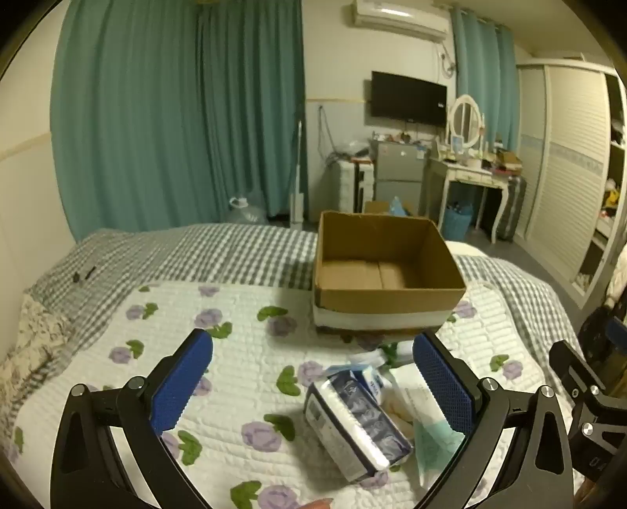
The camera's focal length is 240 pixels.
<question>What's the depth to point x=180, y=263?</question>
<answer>Along the camera's viewing axis, point x=180, y=263 is 49.0cm out.</answer>
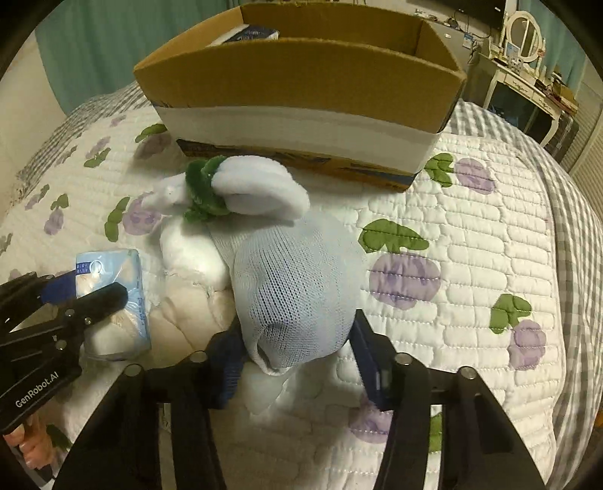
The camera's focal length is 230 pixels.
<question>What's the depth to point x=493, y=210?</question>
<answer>Along the camera's viewing axis, point x=493, y=210 is 14.6cm out.</answer>
